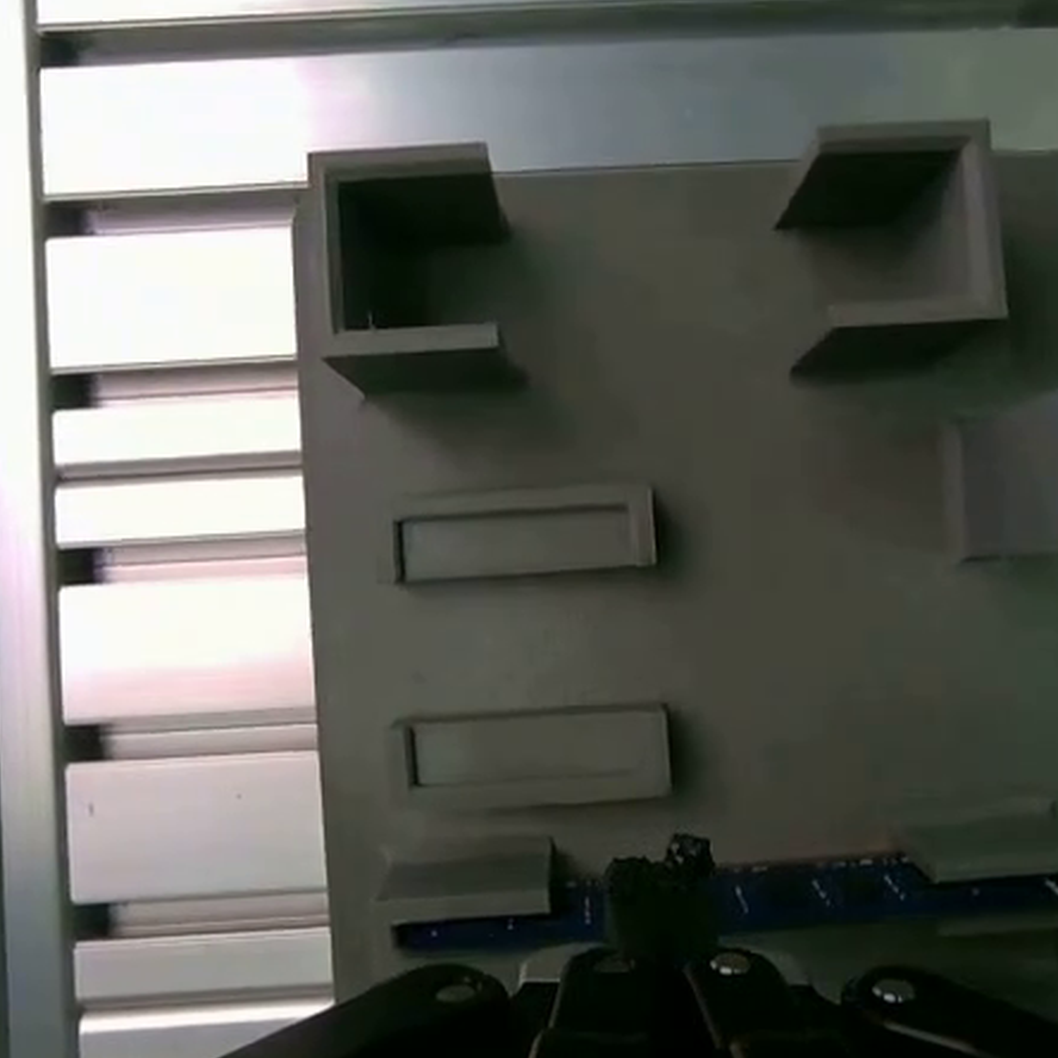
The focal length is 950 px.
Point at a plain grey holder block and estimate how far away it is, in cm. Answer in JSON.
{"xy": [901, 203], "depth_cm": 19.7}
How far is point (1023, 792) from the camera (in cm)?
20.7
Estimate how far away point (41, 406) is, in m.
0.212
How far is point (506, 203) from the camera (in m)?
0.209
